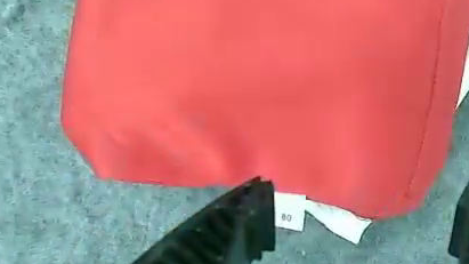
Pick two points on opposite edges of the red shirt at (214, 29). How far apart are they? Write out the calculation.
Real span ≈ 16.5 cm
Edges: (77, 9), (464, 67)
Span in the image = √((464 − 77)² + (67 − 9)²) = 391 px
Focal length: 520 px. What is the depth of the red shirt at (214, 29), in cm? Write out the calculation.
Distance = focal length × real span ÷ span in the image = 520 × 16.5 ÷ 391 = 21.9 cm
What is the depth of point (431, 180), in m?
0.241
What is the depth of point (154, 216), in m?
0.275
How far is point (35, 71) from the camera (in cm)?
25.5
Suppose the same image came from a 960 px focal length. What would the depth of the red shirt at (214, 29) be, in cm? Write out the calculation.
Distance = focal length × real span ÷ span in the image = 960 × 16.5 ÷ 391 = 40.5 cm
